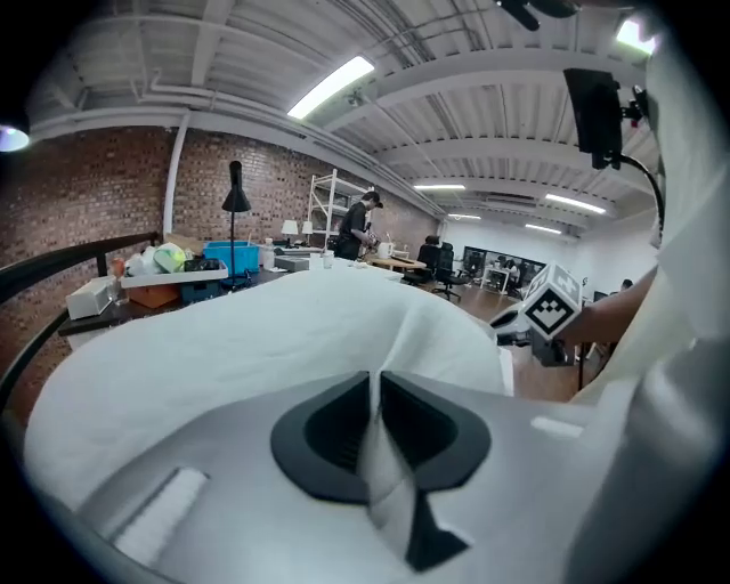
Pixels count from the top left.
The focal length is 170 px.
Looking through the camera, the blue bin located at (246, 258) is about 0.8 meters away.
The estimated depth of point (418, 187) from the camera is 3.8 meters.
Measured point to point, point (262, 275) and point (418, 187) are 4.2 meters apart.
Along the camera's viewing axis, point (300, 209) is 2.7 meters out.
The distance between the lens and point (430, 175) is 4.0 meters.
